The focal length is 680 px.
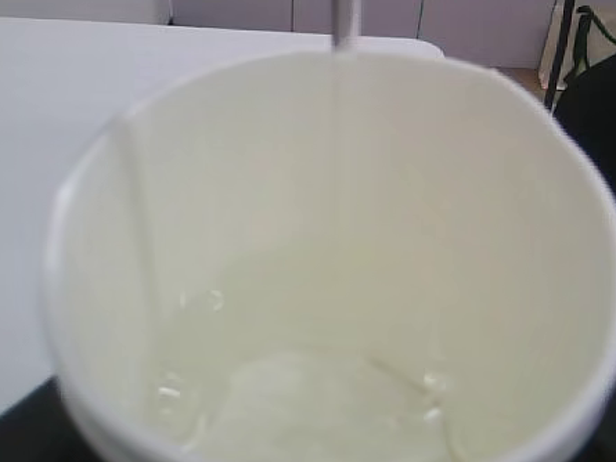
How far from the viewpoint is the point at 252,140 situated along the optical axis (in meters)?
0.119

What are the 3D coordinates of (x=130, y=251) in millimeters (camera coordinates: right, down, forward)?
(-27, 3, 105)

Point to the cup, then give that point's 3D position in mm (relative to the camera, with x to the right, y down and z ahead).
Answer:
(341, 287), at (7, 11, 138)

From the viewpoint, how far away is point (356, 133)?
124 mm

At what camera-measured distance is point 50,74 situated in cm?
46.3

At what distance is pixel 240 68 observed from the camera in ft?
0.368

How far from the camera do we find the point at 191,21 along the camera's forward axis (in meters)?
1.664

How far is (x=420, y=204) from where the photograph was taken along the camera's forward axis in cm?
12.6

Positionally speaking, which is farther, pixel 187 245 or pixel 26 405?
pixel 187 245

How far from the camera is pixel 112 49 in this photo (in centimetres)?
49.8

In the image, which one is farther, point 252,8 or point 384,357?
point 252,8

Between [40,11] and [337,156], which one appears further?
[40,11]

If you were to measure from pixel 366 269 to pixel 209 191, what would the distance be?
0.037 m

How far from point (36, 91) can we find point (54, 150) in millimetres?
77

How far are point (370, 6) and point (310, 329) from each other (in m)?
1.586

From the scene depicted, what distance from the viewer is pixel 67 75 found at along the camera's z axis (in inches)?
18.25

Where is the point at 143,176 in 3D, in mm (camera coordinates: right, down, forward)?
(-26, -9, 105)
